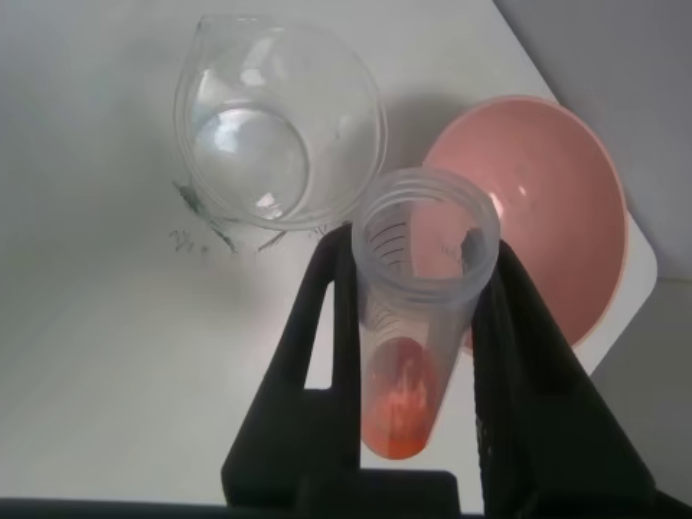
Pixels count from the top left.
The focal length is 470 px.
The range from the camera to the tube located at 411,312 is 4.1 inches.
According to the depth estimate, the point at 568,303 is 11.3 inches from the camera.
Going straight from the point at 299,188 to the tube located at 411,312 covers 7.6 inches.
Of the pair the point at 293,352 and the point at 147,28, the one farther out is the point at 147,28.
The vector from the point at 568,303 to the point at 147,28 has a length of 11.5 inches.
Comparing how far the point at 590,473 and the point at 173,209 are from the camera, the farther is the point at 173,209.
